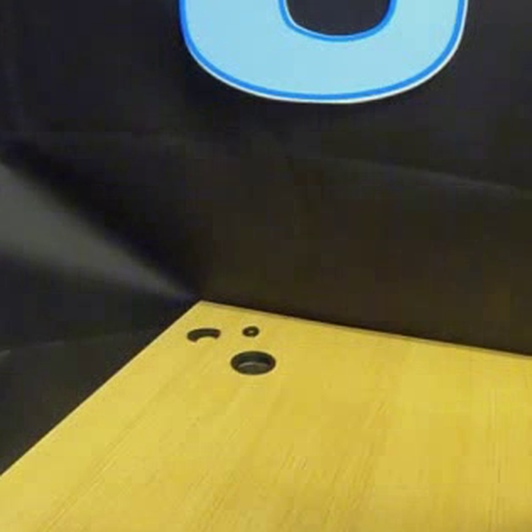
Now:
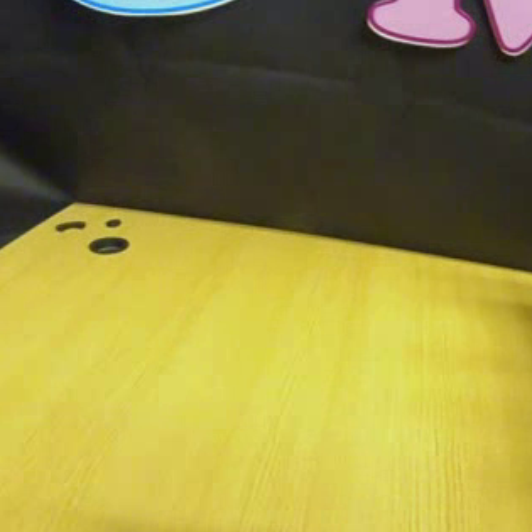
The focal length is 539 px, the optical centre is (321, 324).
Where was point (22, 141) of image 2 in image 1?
[141, 230]
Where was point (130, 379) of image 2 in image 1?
out of view
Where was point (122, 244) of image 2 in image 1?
[266, 360]
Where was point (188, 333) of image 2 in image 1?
[377, 487]
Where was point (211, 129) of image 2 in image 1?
[377, 234]
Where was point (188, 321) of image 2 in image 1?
[373, 470]
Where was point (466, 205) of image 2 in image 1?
out of view
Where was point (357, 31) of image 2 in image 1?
out of view
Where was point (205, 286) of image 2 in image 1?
[379, 420]
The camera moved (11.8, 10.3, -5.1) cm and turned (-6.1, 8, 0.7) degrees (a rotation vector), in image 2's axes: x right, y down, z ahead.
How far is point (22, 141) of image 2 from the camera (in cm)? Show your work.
Same point in image 1: (141, 230)
Lens distortion: too large to triangulate
Depth ≈ 65.8 cm
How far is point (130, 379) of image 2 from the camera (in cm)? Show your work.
Same point in image 1: out of view, so can't triangulate
Depth ≈ 44.4 cm
